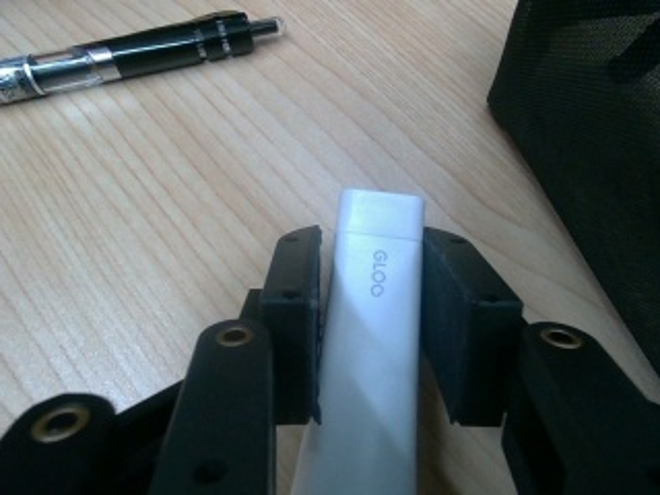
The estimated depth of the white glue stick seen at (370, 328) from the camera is 80 millimetres.
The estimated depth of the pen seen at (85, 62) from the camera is 134 millimetres.
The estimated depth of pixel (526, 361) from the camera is 66 millimetres.
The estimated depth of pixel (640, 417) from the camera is 53 millimetres.
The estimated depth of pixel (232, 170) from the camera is 128 millimetres.
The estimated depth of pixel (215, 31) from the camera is 139 millimetres.
